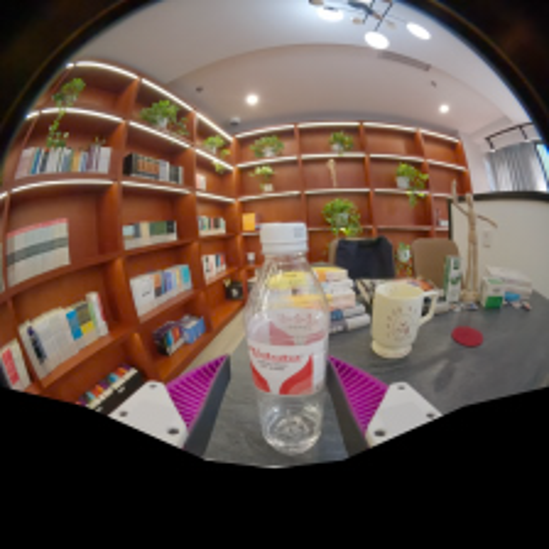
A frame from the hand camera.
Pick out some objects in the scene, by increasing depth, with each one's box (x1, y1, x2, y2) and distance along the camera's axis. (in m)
- white mug: [373, 282, 439, 358]; 0.278 m
- green and white box: [444, 255, 461, 304]; 0.447 m
- brown chair: [412, 238, 458, 289]; 0.961 m
- green potted plant: [140, 100, 189, 135]; 1.071 m
- wooden bookshelf: [0, 59, 471, 402]; 1.468 m
- green potted plant: [397, 162, 429, 208]; 1.922 m
- green potted plant: [328, 130, 353, 154]; 2.045 m
- green potted plant: [395, 243, 412, 277]; 2.176 m
- green potted plant: [321, 199, 363, 238]; 2.196 m
- green potted plant: [250, 135, 284, 157]; 2.218 m
- green potted plant: [250, 164, 274, 191]; 2.360 m

